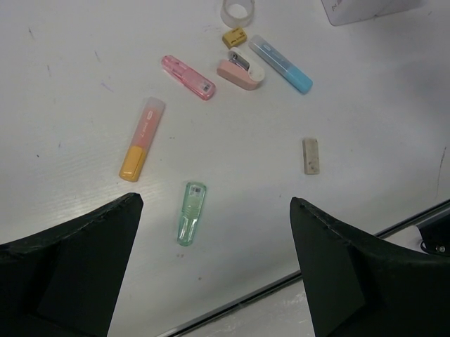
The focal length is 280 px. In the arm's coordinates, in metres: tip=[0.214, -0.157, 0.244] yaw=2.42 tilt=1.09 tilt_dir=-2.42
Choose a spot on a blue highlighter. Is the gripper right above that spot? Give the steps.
Blue highlighter: at (281, 63)
Where the gripper would land: (181, 214)
Offset right in the image: about 0.142 m
Offset up in the image: about 0.228 m
Image right, in the arm's axes = (cos(yaw), sin(yaw)) = (cos(2.42), sin(2.42)) = (-0.751, 0.661)
Image up, in the arm's axes = (-sin(yaw), cos(yaw)) = (-0.661, -0.751)
Move = offset right * image right + offset up * image up = 0.142 * (-0.751, 0.661) + 0.228 * (-0.661, -0.751) = (-0.257, -0.077) m
Target = tip + move = (0.214, -0.157) + (-0.257, -0.077) = (-0.043, -0.234) m
Distance to move = sqrt((-0.257)^2 + (-0.077)^2) = 0.268 m
Lined up (within 0.02 m)? 0.268 >= 0.02, so no
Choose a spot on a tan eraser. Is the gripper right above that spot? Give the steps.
Tan eraser: at (311, 155)
Where the gripper would land: (181, 214)
Offset right in the image: about 0.192 m
Offset up in the image: about 0.090 m
Image right, in the arm's axes = (cos(yaw), sin(yaw)) = (cos(2.42), sin(2.42)) = (-0.751, 0.661)
Image up, in the arm's axes = (-sin(yaw), cos(yaw)) = (-0.661, -0.751)
Move = offset right * image right + offset up * image up = 0.192 * (-0.751, 0.661) + 0.090 * (-0.661, -0.751) = (-0.204, 0.059) m
Target = tip + move = (0.214, -0.157) + (-0.204, 0.059) = (0.010, -0.098) m
Distance to move = sqrt((-0.204)^2 + 0.059^2) = 0.212 m
Lined up (within 0.02 m)? 0.212 >= 0.02, so no
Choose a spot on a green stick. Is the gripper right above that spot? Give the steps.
Green stick: at (191, 222)
Where the gripper would land: (181, 214)
Offset right in the image: about 0.013 m
Offset up in the image: about -0.011 m
Image right, in the arm's axes = (cos(yaw), sin(yaw)) = (cos(2.42), sin(2.42)) = (-0.751, 0.661)
Image up, in the arm's axes = (-sin(yaw), cos(yaw)) = (-0.661, -0.751)
Move = offset right * image right + offset up * image up = 0.013 * (-0.751, 0.661) + (-0.011) * (-0.661, -0.751) = (-0.002, 0.017) m
Target = tip + move = (0.214, -0.157) + (-0.002, 0.017) = (0.212, -0.140) m
Distance to move = sqrt((-0.002)^2 + 0.017^2) = 0.017 m
Lined up (within 0.02 m)? 0.017 < 0.02, so yes
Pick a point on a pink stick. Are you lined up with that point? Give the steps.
Pink stick: at (188, 77)
Where the gripper would land: (181, 214)
Offset right in the image: about 0.002 m
Offset up in the image: about 0.190 m
Image right, in the arm's axes = (cos(yaw), sin(yaw)) = (cos(2.42), sin(2.42)) = (-0.751, 0.661)
Image up, in the arm's axes = (-sin(yaw), cos(yaw)) = (-0.661, -0.751)
Move = offset right * image right + offset up * image up = 0.002 * (-0.751, 0.661) + 0.190 * (-0.661, -0.751) = (-0.127, -0.141) m
Target = tip + move = (0.214, -0.157) + (-0.127, -0.141) = (0.087, -0.298) m
Distance to move = sqrt((-0.127)^2 + (-0.141)^2) = 0.190 m
Lined up (within 0.02 m)? 0.190 >= 0.02, so no
